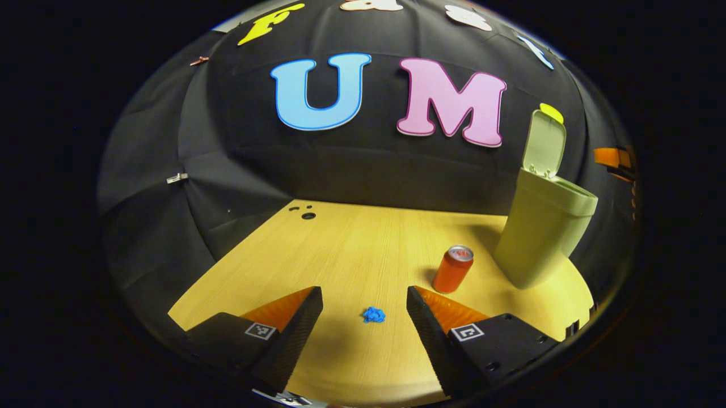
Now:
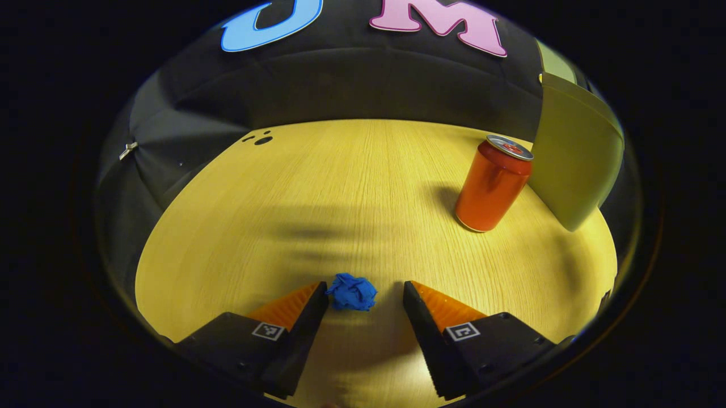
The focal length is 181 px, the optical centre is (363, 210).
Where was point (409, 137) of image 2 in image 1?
[415, 227]
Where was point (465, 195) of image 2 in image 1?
[438, 273]
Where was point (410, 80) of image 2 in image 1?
[422, 180]
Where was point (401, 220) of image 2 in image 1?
[402, 286]
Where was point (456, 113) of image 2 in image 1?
[454, 203]
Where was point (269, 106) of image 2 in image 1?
[314, 186]
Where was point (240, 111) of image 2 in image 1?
[288, 181]
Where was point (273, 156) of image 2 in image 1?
[320, 232]
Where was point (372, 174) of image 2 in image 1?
[388, 258]
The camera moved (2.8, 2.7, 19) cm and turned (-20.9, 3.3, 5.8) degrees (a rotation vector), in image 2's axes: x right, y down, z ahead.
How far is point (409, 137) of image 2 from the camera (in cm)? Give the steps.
In image 1: (415, 227)
Lens distortion: too large to triangulate
Depth by eye ≈ 38.1 cm
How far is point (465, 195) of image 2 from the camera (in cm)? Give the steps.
In image 1: (438, 273)
Lens distortion: too large to triangulate
Depth by eye ≈ 18.2 cm
